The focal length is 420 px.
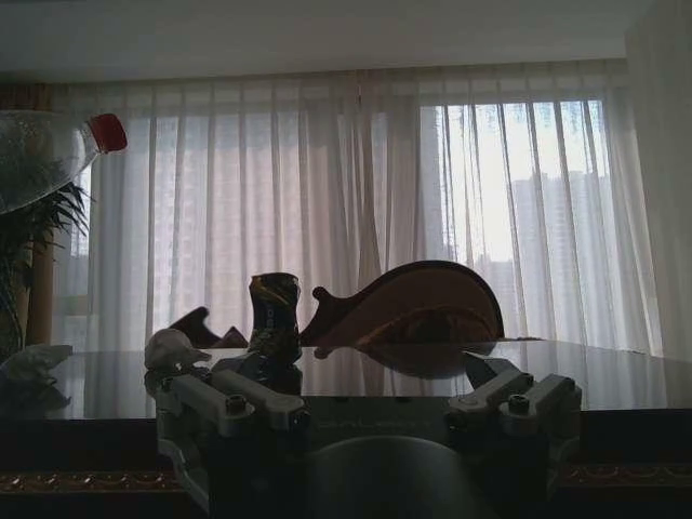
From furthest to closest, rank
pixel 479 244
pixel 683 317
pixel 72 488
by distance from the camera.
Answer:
pixel 479 244 → pixel 683 317 → pixel 72 488

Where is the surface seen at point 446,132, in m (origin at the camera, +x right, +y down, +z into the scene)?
(0.675, -0.840, 2.709)

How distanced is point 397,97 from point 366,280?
1.22 m

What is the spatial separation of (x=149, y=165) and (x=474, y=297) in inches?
84.23

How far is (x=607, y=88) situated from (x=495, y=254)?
4.398 ft

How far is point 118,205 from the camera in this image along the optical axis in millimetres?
2690

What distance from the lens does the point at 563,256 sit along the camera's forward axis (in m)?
2.58

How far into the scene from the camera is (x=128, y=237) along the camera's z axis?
8.738 ft

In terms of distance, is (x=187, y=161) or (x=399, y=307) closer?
(x=399, y=307)

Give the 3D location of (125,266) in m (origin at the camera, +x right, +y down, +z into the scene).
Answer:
(-1.348, 0.022, 2.643)

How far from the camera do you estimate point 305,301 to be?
251.7cm

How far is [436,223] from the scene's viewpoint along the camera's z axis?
2.64 meters

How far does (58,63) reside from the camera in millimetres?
2386

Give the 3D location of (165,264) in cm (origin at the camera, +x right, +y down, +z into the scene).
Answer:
(-108.7, 0.8, 262.5)

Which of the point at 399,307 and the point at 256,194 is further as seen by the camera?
the point at 256,194

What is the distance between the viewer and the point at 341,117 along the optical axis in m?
2.72

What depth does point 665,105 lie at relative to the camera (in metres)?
1.93

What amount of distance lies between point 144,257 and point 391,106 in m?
1.85

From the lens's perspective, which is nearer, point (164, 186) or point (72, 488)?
point (72, 488)

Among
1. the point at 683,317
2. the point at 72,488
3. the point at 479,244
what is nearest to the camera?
the point at 72,488

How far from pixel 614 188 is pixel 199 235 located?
262.8cm

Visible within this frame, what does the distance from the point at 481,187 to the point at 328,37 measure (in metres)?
1.27

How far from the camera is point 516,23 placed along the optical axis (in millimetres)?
2119
